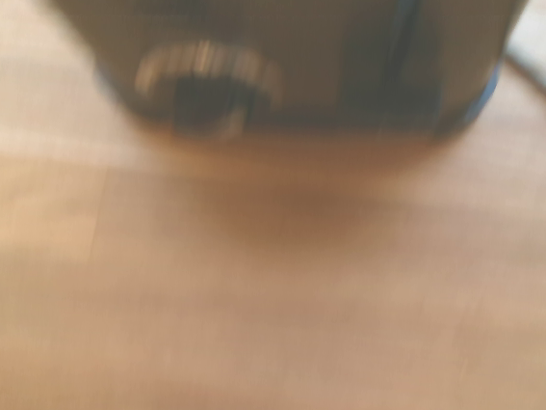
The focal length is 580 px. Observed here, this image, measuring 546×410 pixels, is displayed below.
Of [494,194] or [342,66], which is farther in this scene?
[494,194]

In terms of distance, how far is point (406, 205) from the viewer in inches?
10.59

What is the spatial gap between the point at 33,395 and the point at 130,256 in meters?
0.069

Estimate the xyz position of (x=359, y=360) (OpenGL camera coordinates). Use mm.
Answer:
(36, -65, -246)

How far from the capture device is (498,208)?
0.874 feet

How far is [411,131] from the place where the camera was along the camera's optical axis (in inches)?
10.42

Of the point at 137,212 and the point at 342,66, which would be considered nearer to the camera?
the point at 342,66

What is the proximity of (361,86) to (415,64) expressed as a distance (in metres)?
0.026

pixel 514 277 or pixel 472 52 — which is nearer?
pixel 472 52

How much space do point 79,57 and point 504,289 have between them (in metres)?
0.230

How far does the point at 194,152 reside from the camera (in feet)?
0.917

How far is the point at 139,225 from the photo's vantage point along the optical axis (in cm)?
27.3

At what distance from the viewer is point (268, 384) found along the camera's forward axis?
0.245 m

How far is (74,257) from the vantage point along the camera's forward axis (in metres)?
0.270

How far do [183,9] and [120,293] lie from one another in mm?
134

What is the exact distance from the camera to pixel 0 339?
25.4 cm

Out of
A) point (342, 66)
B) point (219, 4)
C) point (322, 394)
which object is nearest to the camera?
point (219, 4)

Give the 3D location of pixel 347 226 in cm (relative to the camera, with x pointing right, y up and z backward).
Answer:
(3.4, -1.0, -26.8)

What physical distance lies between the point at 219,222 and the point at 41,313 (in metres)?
0.086

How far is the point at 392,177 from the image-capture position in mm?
272

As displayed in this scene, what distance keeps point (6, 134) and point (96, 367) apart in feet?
0.403

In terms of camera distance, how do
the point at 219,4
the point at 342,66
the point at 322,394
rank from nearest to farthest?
the point at 219,4 → the point at 342,66 → the point at 322,394

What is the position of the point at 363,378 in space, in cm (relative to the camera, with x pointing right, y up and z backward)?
(3.8, -7.2, -24.4)
